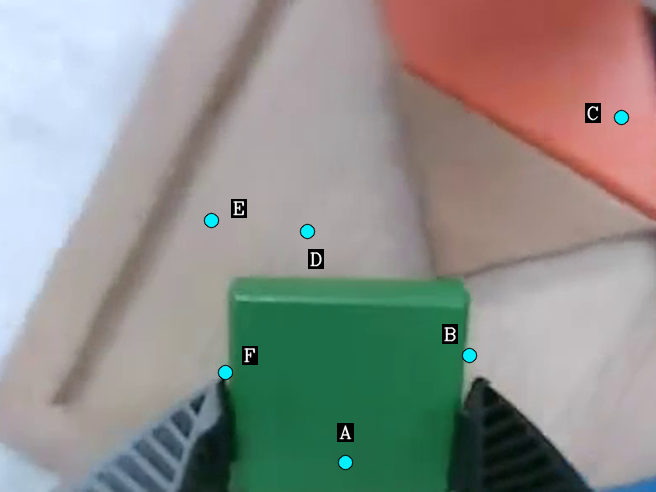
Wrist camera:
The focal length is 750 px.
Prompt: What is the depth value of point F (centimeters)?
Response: 12.9 centimetres.

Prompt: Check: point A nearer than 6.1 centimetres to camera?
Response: No.

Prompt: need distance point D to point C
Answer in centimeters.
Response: 5.1 centimetres.

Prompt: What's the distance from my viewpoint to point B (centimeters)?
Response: 12.9 centimetres.

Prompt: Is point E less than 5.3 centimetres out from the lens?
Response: No.

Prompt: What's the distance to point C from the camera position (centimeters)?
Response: 11.8 centimetres.

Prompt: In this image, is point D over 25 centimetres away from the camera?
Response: No.

